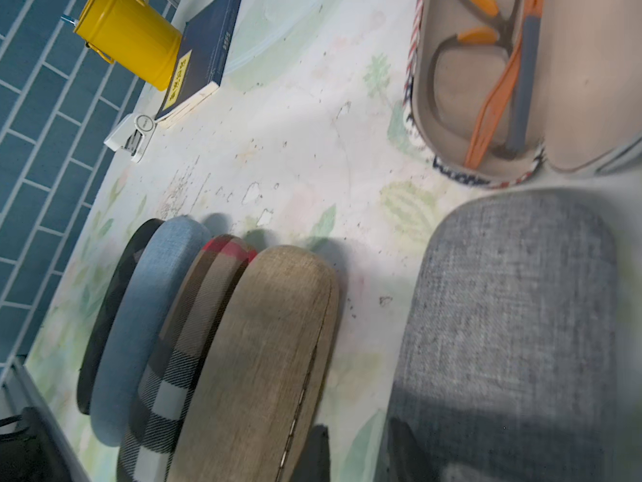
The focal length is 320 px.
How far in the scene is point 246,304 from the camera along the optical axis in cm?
17.2

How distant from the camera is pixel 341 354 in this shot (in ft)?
0.550

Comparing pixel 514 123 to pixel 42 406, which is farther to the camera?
pixel 42 406

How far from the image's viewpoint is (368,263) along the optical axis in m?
0.176

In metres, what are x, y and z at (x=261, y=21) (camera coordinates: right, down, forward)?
(-0.067, -0.238, 0.396)

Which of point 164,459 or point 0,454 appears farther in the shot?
point 0,454

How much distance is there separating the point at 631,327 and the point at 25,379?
0.734 metres

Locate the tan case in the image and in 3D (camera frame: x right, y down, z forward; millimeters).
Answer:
(242, 377), at (-35, 59, 153)

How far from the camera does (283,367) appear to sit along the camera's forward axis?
0.142 metres

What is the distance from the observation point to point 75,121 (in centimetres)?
66.8

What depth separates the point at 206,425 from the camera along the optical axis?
0.158 m

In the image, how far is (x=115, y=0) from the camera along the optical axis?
0.488 meters

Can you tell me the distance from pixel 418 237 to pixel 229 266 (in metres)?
0.119

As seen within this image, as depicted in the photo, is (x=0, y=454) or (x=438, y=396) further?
(x=0, y=454)

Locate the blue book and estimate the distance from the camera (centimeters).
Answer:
(208, 37), 47.1 centimeters

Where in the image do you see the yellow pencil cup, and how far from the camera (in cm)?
(127, 47), 51.8 cm

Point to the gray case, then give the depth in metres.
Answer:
[507, 327], 0.091 metres

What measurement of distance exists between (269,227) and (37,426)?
398 mm

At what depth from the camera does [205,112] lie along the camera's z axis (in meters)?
0.416

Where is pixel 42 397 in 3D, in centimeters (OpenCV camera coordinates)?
(-36.8, 19.5, 47.3)
